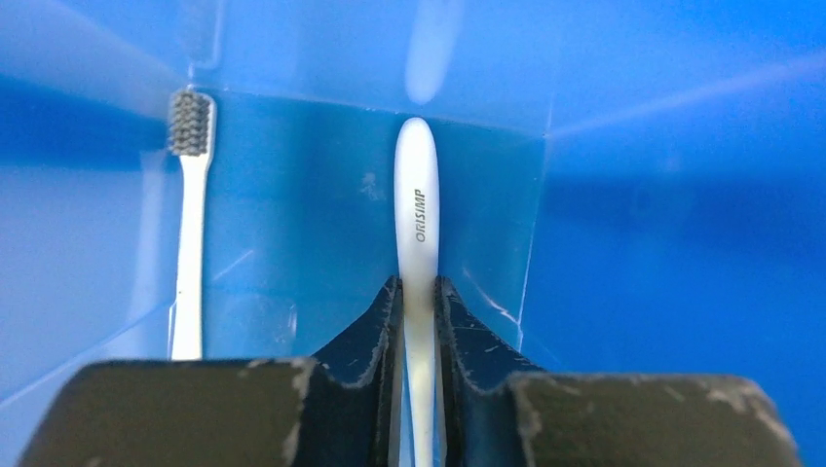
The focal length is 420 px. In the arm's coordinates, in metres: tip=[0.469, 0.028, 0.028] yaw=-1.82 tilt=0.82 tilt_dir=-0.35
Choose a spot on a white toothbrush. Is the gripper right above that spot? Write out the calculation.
White toothbrush: pixel (417, 167)
Spot straight below the gripper: (419, 288)
Gap right in the picture ≈ -0.001 m
Gap up in the picture ≈ 0.042 m
Picture right, in the arm's axes = (cos(yaw), sin(yaw)) = (cos(-1.82), sin(-1.82)) = (-0.247, -0.969)
Picture up, in the arm's axes = (-sin(yaw), cos(yaw)) = (0.969, -0.247)
Move = gap right * picture right + gap up * picture up = -0.001 * (-0.247, -0.969) + 0.042 * (0.969, -0.247) = (0.041, -0.009) m
Goal = tip + move = (0.469, 0.028) + (0.041, -0.009) = (0.510, 0.019) m
Distance to move = sqrt(0.041^2 + (-0.009)^2) = 0.042 m
Lined up (within 0.02 m)? 0.042 >= 0.02, so no
